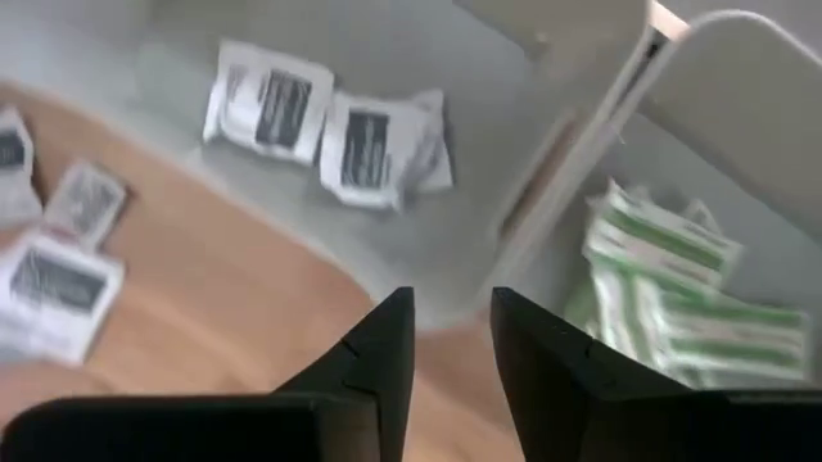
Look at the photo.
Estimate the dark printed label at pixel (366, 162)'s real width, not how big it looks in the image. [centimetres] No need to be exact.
2cm
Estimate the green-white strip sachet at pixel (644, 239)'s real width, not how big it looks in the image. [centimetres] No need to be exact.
3cm
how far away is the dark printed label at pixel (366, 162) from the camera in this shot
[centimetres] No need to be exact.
20cm
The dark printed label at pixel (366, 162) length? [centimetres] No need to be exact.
4cm
